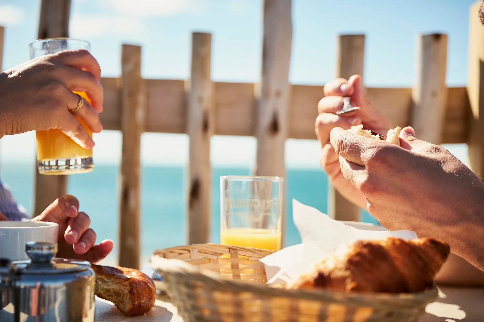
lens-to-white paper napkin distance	60.2 centimeters
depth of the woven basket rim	47.2 centimeters
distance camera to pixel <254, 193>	85.8 centimeters
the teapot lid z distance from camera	53.9 centimeters
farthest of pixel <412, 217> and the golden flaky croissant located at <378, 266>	pixel <412, 217>
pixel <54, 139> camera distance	88.4 centimeters
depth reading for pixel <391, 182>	67.3 centimeters
